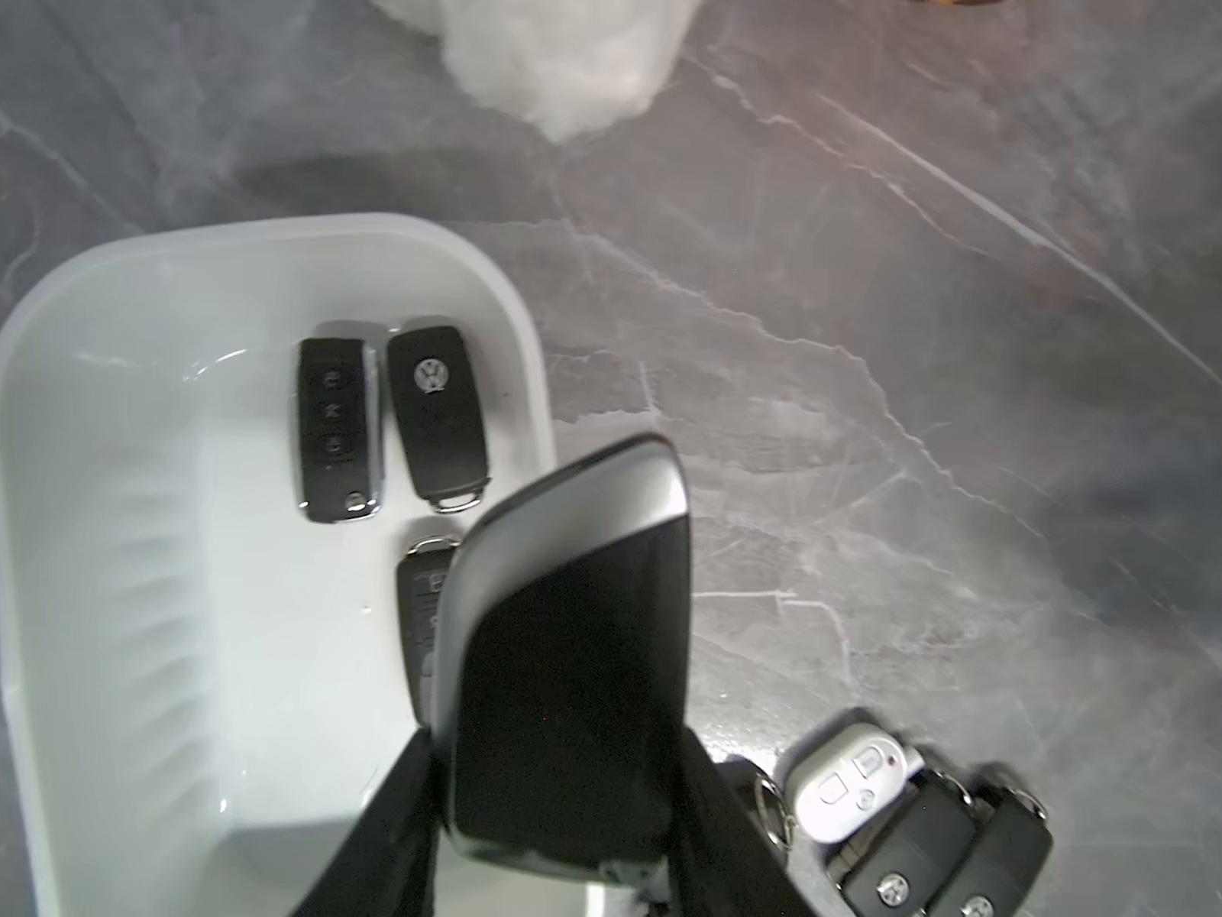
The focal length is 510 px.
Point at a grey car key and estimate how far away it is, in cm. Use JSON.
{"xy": [923, 842], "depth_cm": 21.6}
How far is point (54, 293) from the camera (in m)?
0.149
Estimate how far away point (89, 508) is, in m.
0.179
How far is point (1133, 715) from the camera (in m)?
0.239
